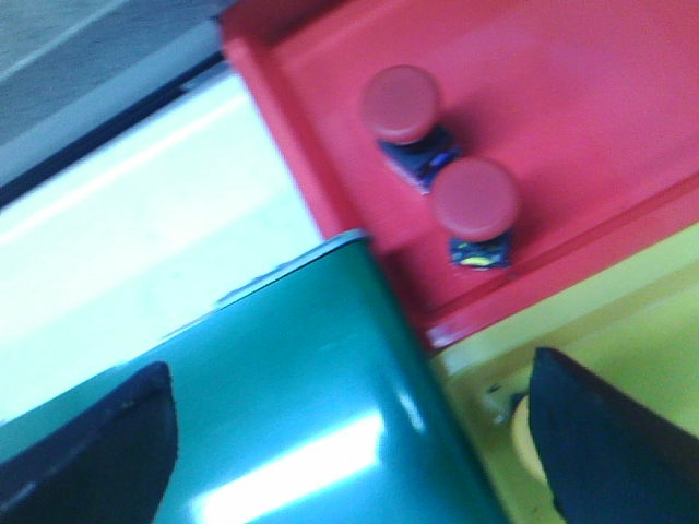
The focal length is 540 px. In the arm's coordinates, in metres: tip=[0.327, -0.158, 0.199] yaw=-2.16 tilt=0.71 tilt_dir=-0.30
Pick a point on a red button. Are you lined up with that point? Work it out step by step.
Red button: at (474, 195)
Where the gripper would land if it went straight down: (426, 410)
Offset right in the picture ≈ 0.027 m
Offset up in the picture ≈ 0.085 m
Picture right, in the arm's axes = (cos(yaw), sin(yaw)) = (cos(-2.16), sin(-2.16)) = (-0.556, -0.831)
Picture up, in the arm's axes = (-sin(yaw), cos(yaw)) = (0.831, -0.556)
Move = offset right × picture right + offset up × picture up = 0.027 × (-0.556, -0.831) + 0.085 × (0.831, -0.556) = (0.056, -0.070) m
New position = tip + move = (0.327, -0.158) + (0.056, -0.070) = (0.383, -0.228) m
Distance to move = √(0.056² + (-0.070)²) = 0.090 m
Lined up (within 0.02 m)? 0.090 ≥ 0.02, so no
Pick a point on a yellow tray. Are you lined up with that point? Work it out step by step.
Yellow tray: at (627, 322)
Where the gripper would land if it went straight down: (426, 410)
Offset right in the picture ≈ 0.094 m
Offset up in the picture ≈ 0.041 m
Picture right, in the arm's axes = (cos(yaw), sin(yaw)) = (cos(-2.16), sin(-2.16)) = (-0.556, -0.831)
Picture up, in the arm's axes = (-sin(yaw), cos(yaw)) = (0.831, -0.556)
Move = offset right × picture right + offset up × picture up = 0.094 × (-0.556, -0.831) + 0.041 × (0.831, -0.556) = (-0.018, -0.101) m
New position = tip + move = (0.327, -0.158) + (-0.018, -0.101) = (0.309, -0.259) m
Distance to move = √((-0.018)² + (-0.101)²) = 0.103 m
Lined up (within 0.02 m)? 0.103 ≥ 0.02, so no
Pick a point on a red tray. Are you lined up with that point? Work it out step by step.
Red tray: at (576, 93)
Where the gripper would land if it went straight down: (426, 410)
Offset right in the picture ≈ 0.087 m
Offset up in the picture ≈ 0.169 m
Picture right, in the arm's axes = (cos(yaw), sin(yaw)) = (cos(-2.16), sin(-2.16)) = (-0.556, -0.831)
Picture up, in the arm's axes = (-sin(yaw), cos(yaw)) = (0.831, -0.556)
Move = offset right × picture right + offset up × picture up = 0.087 × (-0.556, -0.831) + 0.169 × (0.831, -0.556) = (0.092, -0.166) m
New position = tip + move = (0.327, -0.158) + (0.092, -0.166) = (0.419, -0.324) m
Distance to move = √(0.092² + (-0.166)²) = 0.190 m
Lined up (within 0.02 m)? 0.190 ≥ 0.02, so no
